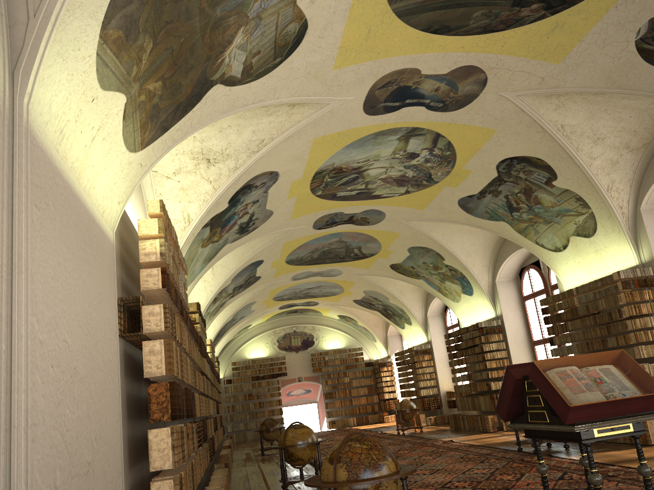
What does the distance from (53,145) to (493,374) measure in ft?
59.2

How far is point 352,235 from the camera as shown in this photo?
67.6ft

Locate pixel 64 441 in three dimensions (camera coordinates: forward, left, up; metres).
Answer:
(4.35, 2.02, -1.43)

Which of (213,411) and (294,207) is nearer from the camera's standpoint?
(294,207)

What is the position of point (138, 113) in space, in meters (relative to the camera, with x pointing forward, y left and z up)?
(6.45, 2.14, 1.63)

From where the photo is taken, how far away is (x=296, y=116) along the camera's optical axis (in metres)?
10.8

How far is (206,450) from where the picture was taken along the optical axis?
1314cm

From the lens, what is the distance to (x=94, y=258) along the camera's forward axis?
590 centimetres

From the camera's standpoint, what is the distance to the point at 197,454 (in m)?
10.6

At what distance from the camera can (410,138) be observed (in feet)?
43.7

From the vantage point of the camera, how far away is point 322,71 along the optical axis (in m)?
9.47

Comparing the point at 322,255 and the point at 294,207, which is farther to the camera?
the point at 322,255

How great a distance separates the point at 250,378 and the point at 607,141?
1067 inches

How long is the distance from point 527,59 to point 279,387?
28463mm

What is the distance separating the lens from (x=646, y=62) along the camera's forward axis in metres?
9.78

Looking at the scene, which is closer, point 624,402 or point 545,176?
point 624,402

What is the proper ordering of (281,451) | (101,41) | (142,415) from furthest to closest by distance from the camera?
(281,451)
(142,415)
(101,41)

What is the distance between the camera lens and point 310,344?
37194mm

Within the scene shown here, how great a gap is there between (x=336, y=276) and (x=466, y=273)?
298 inches

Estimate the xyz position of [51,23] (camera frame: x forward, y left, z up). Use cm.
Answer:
(417, 203, 172)

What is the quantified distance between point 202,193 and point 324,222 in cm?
760

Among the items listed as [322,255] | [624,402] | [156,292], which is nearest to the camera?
[624,402]

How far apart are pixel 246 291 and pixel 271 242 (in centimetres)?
606
